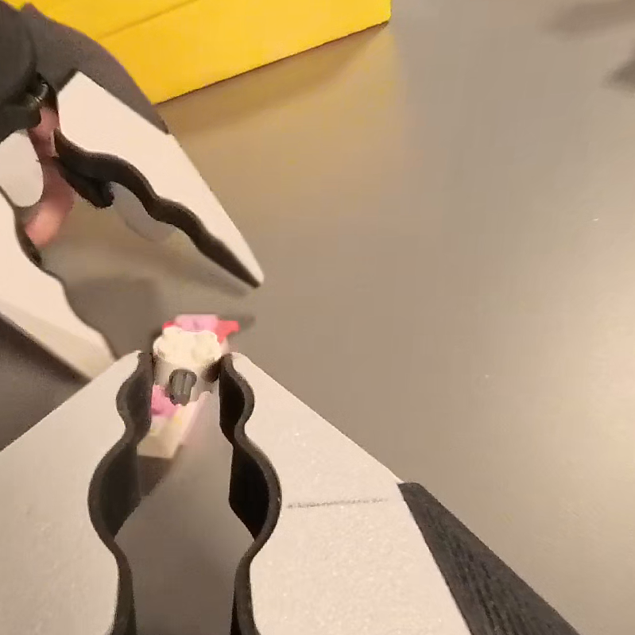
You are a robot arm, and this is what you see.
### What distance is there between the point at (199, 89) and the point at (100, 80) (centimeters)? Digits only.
19.8

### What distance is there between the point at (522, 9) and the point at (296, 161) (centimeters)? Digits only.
15.1

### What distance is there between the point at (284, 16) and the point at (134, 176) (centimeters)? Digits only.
21.6

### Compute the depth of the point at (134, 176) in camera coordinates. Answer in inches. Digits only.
9.4

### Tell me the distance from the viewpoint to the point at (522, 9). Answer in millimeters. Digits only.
394

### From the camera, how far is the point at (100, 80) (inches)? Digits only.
9.6

